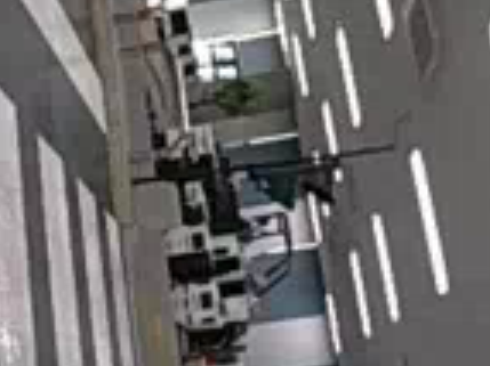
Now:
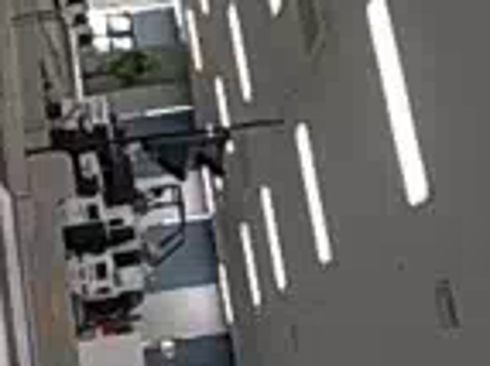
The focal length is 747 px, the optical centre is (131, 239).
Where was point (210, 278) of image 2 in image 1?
[317, 309]
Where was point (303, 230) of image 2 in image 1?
[418, 259]
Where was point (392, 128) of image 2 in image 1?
out of view
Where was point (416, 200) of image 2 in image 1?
out of view
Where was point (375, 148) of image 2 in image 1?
out of view
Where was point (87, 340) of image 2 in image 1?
out of view
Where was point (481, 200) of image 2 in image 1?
out of view
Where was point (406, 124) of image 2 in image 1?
out of view
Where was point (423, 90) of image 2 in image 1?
out of view
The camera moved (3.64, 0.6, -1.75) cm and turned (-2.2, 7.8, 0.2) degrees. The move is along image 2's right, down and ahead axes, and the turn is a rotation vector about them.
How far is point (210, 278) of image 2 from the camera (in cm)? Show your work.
Same point in image 1: (317, 309)
Lens distortion: small
With the camera's turn undone = (317, 309) rotated by (2.2, -7.8, -0.2) degrees = (212, 278)
Shift in x = 212 - 210 = 2 px, too small to triangulate
Estimated depth ~ 1465.8 cm
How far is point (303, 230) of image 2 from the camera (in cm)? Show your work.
Same point in image 1: (418, 259)
Lens distortion: small
With the camera's turn undone = (418, 259) rotated by (2.2, -7.8, -0.2) degrees = (306, 229)
Shift in x = 306 - 303 = 3 px, too small to triangulate
Estimated depth ~ 728.4 cm
